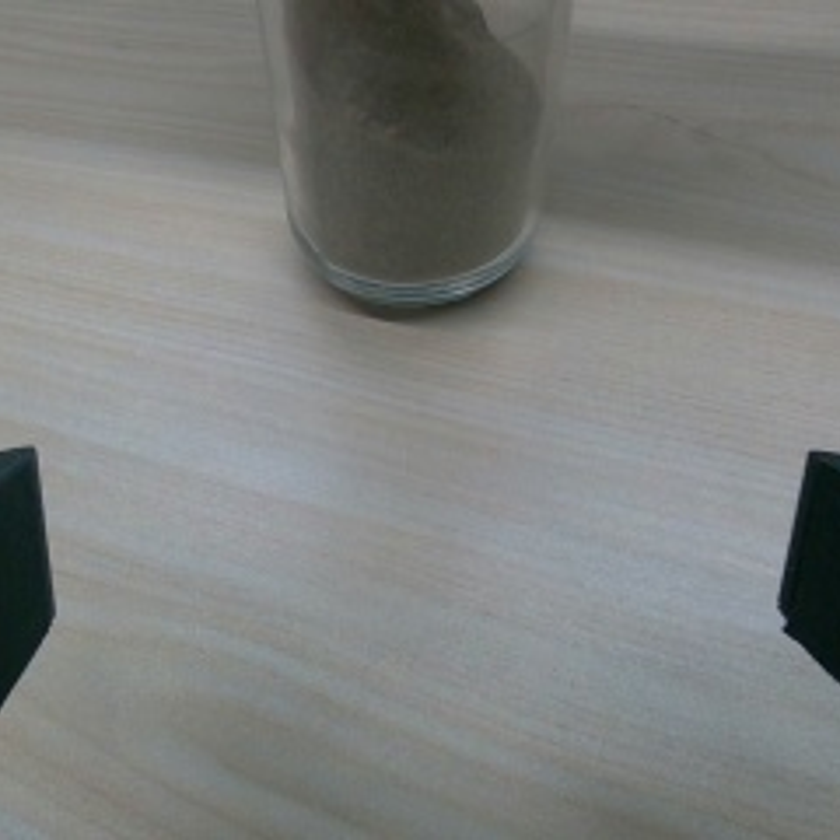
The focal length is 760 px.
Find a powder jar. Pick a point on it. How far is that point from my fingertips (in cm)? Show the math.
Where the fingertips would meet: at (401, 464), depth ≈ 11.2 cm
Powder jar: at (414, 159), depth ≈ 14.1 cm
Forward = object depth − fingertip depth = 14.1 − 11.2 = 2.9 cm
Right of the fingertips ≈ 0.5 cm
Down from the fingertips ≈ -5.5 cm
Distance = √(forward² + right² + down²) = √(2.9² + 0.5² + (-5.5)²) = 6.2 cm
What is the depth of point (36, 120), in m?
0.23
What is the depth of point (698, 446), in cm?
14.1
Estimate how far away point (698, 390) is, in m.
0.15
